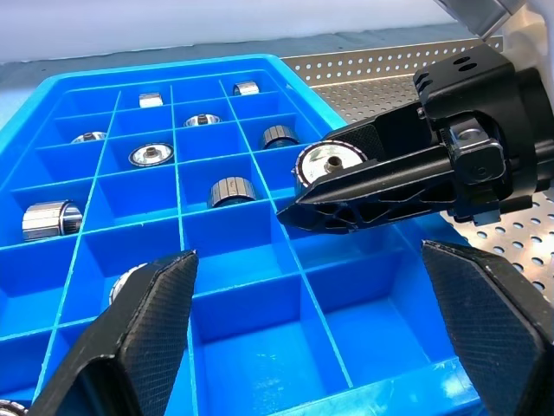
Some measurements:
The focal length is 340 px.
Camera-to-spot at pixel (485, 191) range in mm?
119
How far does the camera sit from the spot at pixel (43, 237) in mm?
183
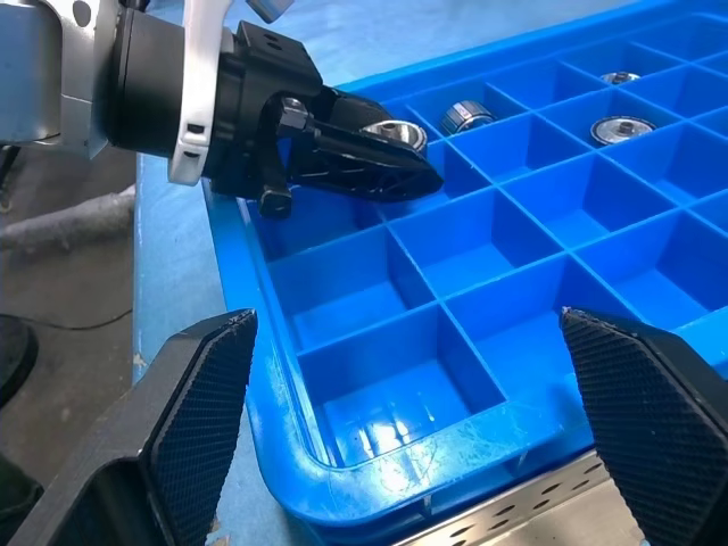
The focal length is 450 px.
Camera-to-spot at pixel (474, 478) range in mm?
110
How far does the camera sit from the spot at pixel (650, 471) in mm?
74
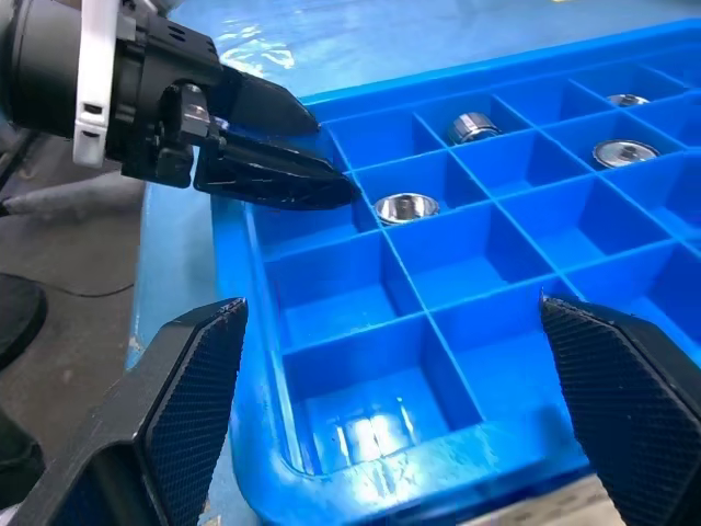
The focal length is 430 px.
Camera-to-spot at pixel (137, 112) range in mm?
157
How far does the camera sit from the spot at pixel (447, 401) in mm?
158
